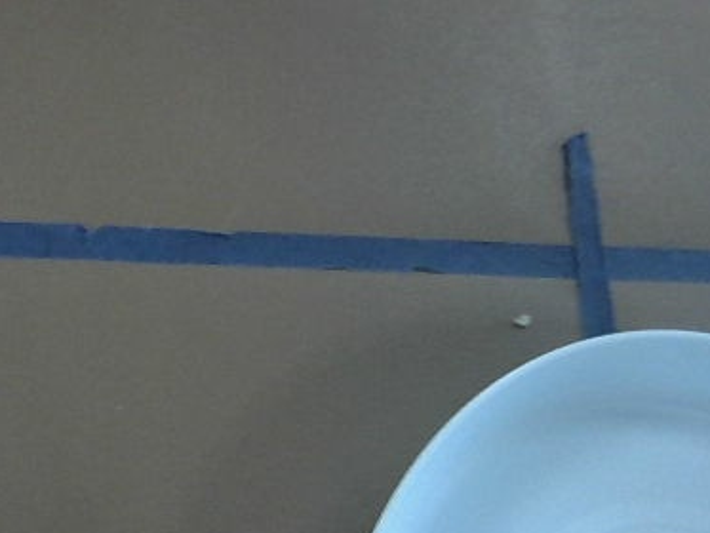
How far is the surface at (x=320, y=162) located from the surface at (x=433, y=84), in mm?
44
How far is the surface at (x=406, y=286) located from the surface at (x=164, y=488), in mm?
81
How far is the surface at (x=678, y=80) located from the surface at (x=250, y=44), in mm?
131
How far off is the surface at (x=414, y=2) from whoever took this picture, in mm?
270
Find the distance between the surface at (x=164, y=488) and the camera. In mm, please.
198
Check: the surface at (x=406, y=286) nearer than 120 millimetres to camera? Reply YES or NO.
NO
